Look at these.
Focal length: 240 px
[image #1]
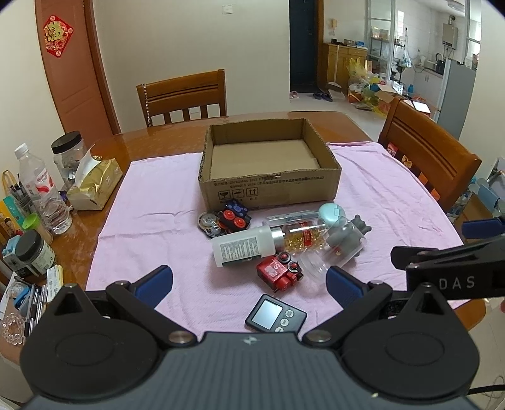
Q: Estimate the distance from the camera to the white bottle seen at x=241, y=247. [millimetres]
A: 308 mm
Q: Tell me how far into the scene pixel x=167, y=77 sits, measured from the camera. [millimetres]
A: 1847 mm
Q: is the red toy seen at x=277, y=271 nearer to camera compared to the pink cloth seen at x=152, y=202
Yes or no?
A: Yes
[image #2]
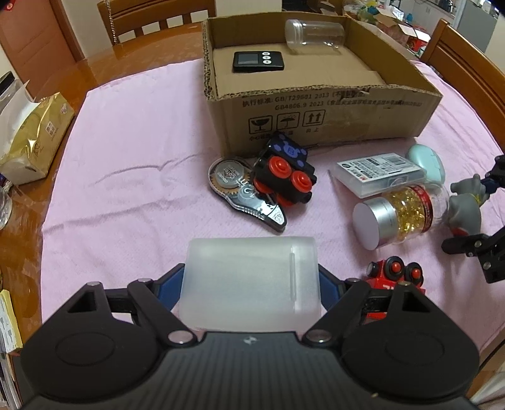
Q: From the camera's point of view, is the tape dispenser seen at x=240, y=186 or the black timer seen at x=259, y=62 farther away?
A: The black timer
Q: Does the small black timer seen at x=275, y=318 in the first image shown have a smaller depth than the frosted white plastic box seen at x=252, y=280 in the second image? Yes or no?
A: No
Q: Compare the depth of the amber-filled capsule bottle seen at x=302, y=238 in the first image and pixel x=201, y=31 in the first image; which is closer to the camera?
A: The amber-filled capsule bottle seen at x=302, y=238 in the first image
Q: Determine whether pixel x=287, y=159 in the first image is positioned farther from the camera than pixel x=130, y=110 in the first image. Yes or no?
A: No
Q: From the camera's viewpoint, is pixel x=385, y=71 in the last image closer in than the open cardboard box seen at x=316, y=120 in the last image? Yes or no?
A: No
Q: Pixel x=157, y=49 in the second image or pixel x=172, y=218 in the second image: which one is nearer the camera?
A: Pixel x=172, y=218 in the second image
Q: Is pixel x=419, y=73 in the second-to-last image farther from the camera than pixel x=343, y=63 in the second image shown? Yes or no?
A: Yes
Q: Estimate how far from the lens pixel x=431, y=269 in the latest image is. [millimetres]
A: 169 mm
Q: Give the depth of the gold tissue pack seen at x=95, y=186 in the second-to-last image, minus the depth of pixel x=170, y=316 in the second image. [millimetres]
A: 369 mm
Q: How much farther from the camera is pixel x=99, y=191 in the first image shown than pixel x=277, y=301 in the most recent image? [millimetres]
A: 324 mm
